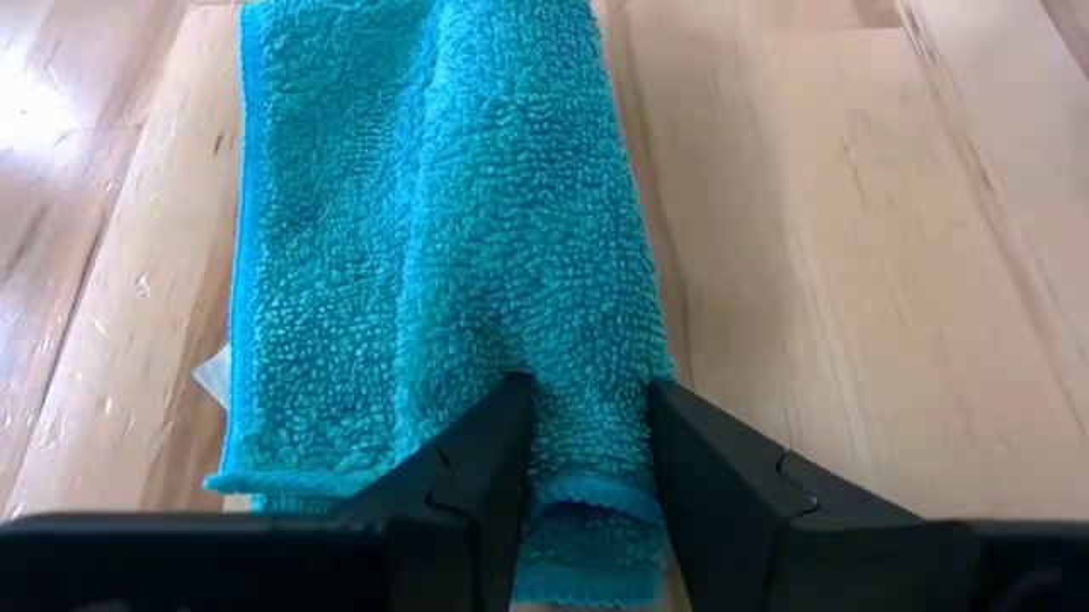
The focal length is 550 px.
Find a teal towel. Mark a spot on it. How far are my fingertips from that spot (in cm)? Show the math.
Where the fingertips would meet: at (600, 407), depth ≈ 11.0 cm
Teal towel: at (444, 266), depth ≈ 10.6 cm
Ahead = object depth - fingertip depth = 10.6 - 11.0 = -0.4 cm
Right of the fingertips ≈ -3.0 cm
Down from the fingertips ≈ -2.8 cm
Distance = √(ahead² + right² + down²) = √((-0.4)² + (-3.0)² + (-2.8)²) = 4.1 cm
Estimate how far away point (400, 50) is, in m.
0.140
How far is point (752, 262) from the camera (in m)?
0.127
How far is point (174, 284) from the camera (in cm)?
13.3
